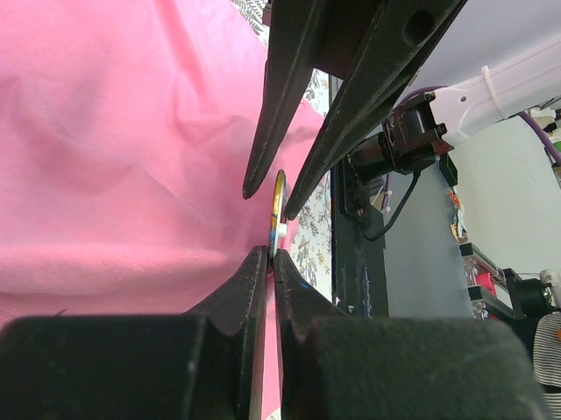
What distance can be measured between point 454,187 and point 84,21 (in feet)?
3.044

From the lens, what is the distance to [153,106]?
0.304 metres

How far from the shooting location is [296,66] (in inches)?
4.80

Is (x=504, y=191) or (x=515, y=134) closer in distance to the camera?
(x=504, y=191)

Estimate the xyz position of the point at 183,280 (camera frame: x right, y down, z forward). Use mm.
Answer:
(-66, 50, 253)

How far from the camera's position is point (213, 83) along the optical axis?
0.368 metres

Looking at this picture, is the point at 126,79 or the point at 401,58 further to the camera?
the point at 126,79

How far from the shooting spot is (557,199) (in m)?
1.152

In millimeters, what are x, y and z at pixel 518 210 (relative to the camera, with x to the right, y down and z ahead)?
(845, -10, 1172)

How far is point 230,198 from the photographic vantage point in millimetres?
323

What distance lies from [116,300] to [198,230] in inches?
3.52

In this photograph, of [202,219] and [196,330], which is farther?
[202,219]

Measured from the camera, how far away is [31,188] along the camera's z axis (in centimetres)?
21.4

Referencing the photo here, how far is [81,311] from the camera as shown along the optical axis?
0.691ft

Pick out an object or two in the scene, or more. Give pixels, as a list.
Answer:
- brooch (278,206)

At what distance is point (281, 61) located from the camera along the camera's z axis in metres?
0.121

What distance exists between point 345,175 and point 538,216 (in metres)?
1.005

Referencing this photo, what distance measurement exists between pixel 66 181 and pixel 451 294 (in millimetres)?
709
